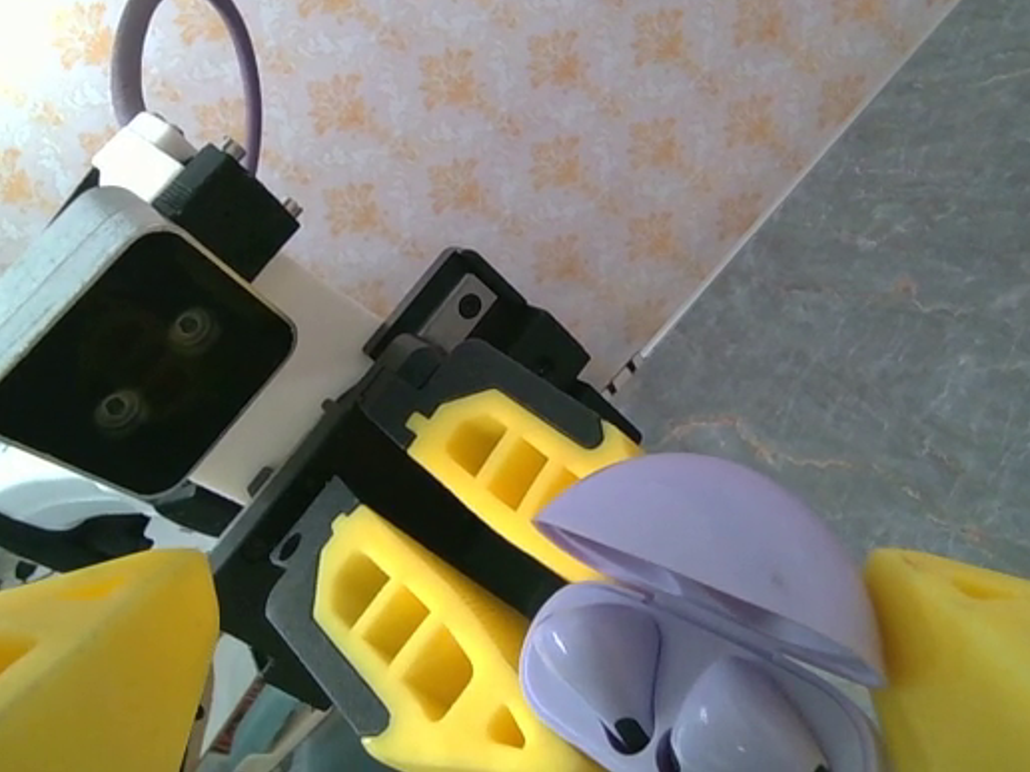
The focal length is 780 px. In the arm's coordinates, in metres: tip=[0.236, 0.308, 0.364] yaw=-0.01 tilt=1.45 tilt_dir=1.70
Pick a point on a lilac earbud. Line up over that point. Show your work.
Lilac earbud: pixel (599, 647)
Where the gripper would land: (597, 616)
Offset right in the image ≈ -0.001 m
Offset up in the image ≈ -0.003 m
Image right, in the arm's axes = (cos(yaw), sin(yaw)) = (cos(-0.01), sin(-0.01)) = (1.000, -0.010)
Image up, in the arm's axes = (-sin(yaw), cos(yaw)) = (0.010, 1.000)
Move = offset right * image right + offset up * image up = -0.001 * (1.000, -0.010) + (-0.003) * (0.010, 1.000) = (-0.001, -0.003) m
New position = tip + move = (0.236, 0.308) + (-0.001, -0.003) = (0.235, 0.305) m
Distance to move = sqrt((-0.001)^2 + (-0.003)^2) = 0.003 m
Lined up already (within 0.02 m)? 0.003 < 0.02, so yes
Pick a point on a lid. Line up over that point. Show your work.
Lid: pixel (693, 527)
Where the gripper would land: (597, 616)
Offset right in the image ≈ 0.017 m
Offset up in the image ≈ 0.004 m
Image right, in the arm's axes = (cos(yaw), sin(yaw)) = (cos(-0.01), sin(-0.01)) = (1.000, -0.010)
Image up, in the arm's axes = (-sin(yaw), cos(yaw)) = (0.010, 1.000)
Move = offset right * image right + offset up * image up = 0.017 * (1.000, -0.010) + 0.004 * (0.010, 1.000) = (0.017, 0.004) m
New position = tip + move = (0.236, 0.308) + (0.017, 0.004) = (0.253, 0.312) m
Distance to move = sqrt(0.017^2 + 0.004^2) = 0.017 m
Lined up already (within 0.02 m)? 0.017 < 0.02, so yes
